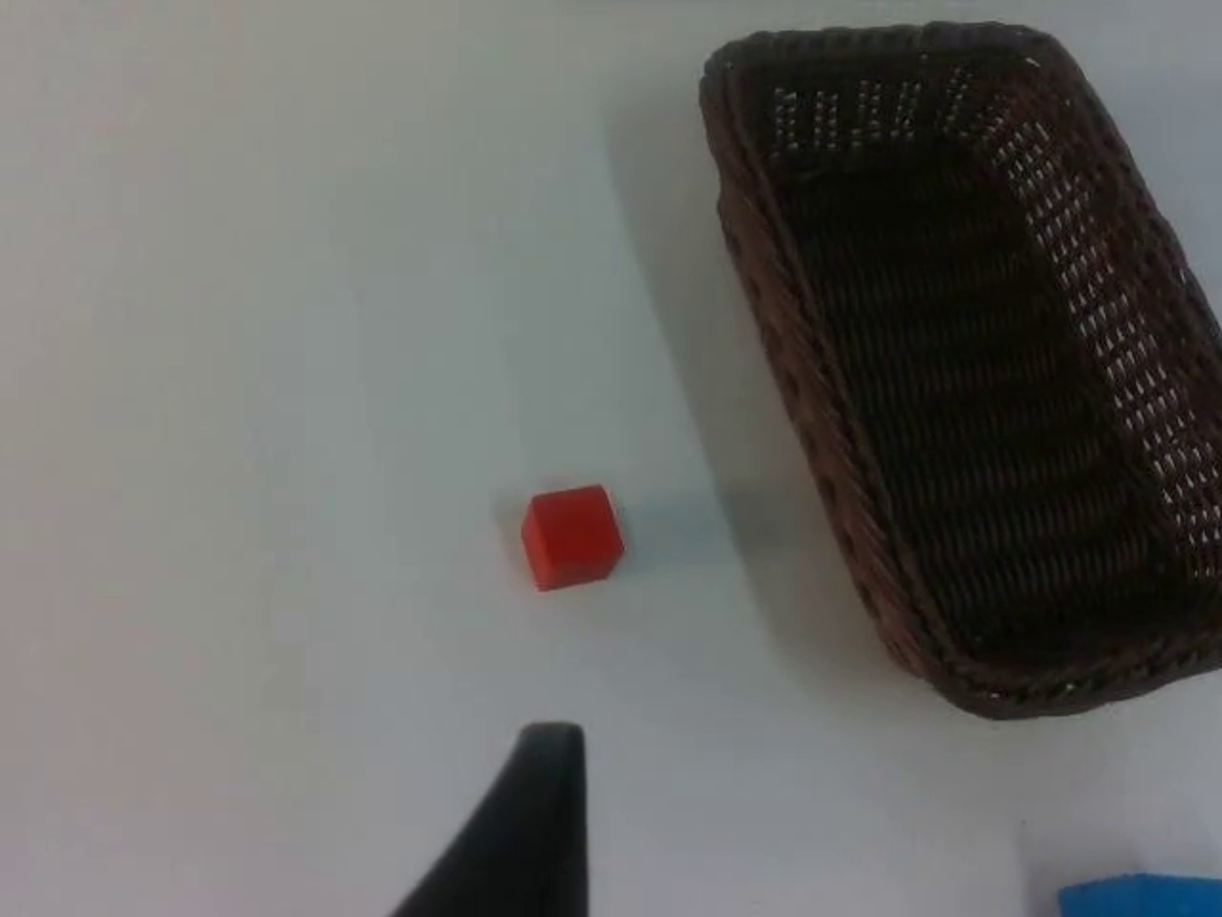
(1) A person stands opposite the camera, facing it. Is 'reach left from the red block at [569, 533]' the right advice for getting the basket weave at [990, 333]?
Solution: yes
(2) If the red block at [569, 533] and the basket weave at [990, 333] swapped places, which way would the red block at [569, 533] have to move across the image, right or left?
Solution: right
